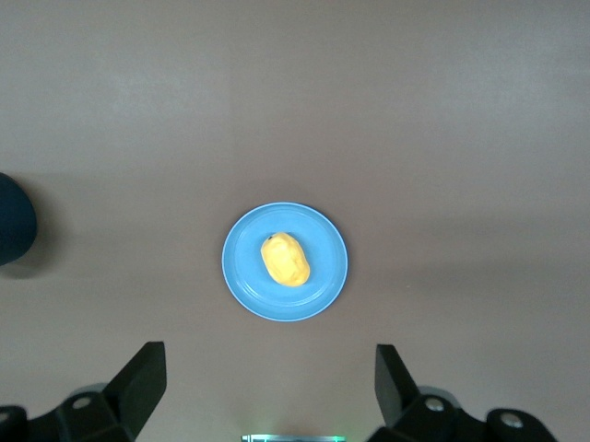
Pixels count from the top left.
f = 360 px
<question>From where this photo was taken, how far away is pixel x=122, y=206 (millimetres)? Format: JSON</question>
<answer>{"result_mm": 577}</answer>
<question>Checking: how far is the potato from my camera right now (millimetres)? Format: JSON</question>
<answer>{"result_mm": 529}</answer>
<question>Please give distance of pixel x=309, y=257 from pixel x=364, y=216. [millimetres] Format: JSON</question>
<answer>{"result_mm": 108}</answer>
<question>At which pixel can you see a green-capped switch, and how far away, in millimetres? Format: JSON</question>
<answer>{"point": null, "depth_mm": null}</answer>
